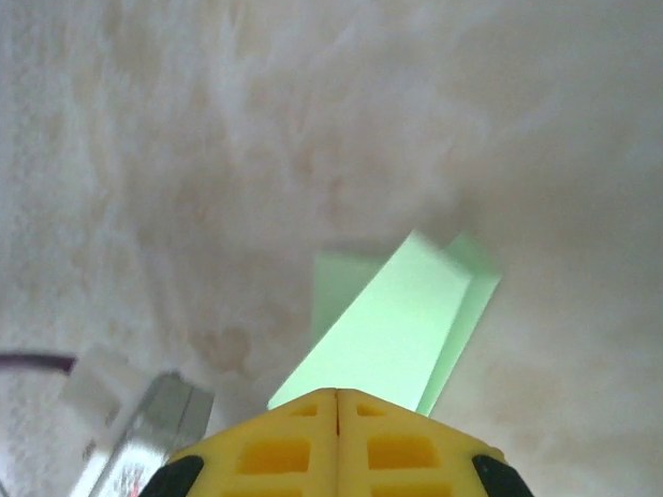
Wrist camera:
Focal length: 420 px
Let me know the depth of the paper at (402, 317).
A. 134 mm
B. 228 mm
A. 134 mm
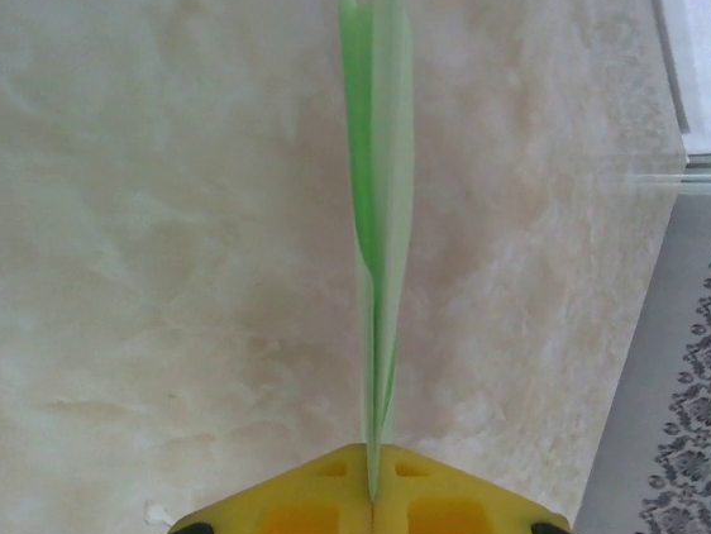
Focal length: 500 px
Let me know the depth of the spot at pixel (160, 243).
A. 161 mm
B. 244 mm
A. 161 mm
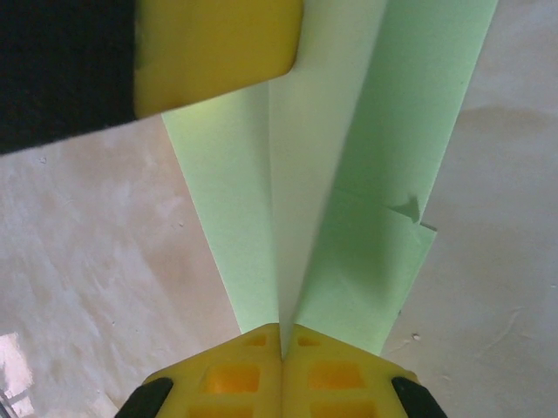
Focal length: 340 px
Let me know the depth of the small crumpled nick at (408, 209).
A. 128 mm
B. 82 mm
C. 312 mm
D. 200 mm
B. 82 mm
